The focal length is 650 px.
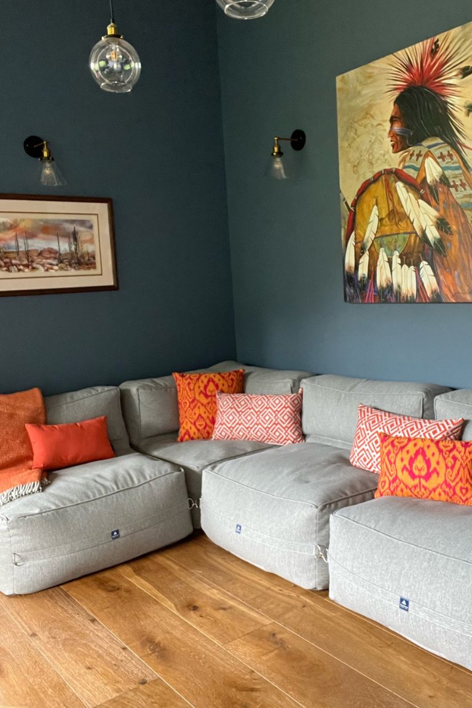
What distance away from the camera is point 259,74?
4012 millimetres

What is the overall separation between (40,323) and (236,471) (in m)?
1.51

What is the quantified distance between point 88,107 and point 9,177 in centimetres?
67

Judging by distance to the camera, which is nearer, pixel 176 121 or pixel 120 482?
pixel 120 482

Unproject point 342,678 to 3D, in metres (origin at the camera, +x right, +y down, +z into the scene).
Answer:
(0.34, 1.04, 2.09)

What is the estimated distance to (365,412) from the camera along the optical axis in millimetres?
3090

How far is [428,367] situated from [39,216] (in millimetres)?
2273

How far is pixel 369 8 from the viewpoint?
3.28 m

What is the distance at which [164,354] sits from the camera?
4.23 m

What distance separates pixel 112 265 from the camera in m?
3.95

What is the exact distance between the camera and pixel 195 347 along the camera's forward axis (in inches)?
172

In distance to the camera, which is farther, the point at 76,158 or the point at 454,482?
the point at 76,158

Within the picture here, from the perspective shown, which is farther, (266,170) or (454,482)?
(266,170)

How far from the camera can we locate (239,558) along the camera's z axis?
9.97 feet

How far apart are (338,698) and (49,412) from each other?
83.6 inches

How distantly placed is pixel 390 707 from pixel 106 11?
383 centimetres

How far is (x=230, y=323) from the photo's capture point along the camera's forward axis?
4539 mm

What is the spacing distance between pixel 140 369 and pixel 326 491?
1831mm

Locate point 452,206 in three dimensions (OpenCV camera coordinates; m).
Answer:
(1.00, -0.68, 3.00)

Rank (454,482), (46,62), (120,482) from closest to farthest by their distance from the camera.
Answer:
1. (454,482)
2. (120,482)
3. (46,62)

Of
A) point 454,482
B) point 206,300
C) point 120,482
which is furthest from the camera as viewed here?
point 206,300

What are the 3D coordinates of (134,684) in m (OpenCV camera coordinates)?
(-0.33, 1.08, 2.13)

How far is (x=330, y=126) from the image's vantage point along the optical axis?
3596 millimetres
